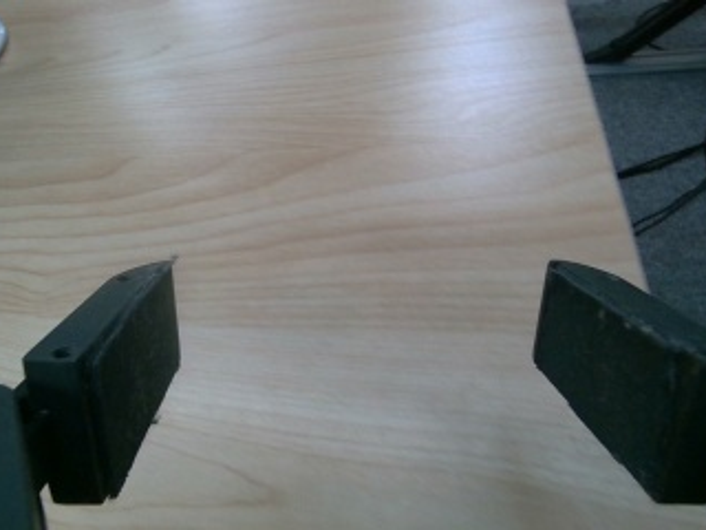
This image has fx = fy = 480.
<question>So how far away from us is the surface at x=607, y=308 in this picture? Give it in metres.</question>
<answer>0.082</answer>
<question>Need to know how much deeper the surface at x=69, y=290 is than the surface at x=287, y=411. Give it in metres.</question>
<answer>0.036</answer>
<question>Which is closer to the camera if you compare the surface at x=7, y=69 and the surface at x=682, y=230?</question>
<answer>surface at x=7, y=69</answer>
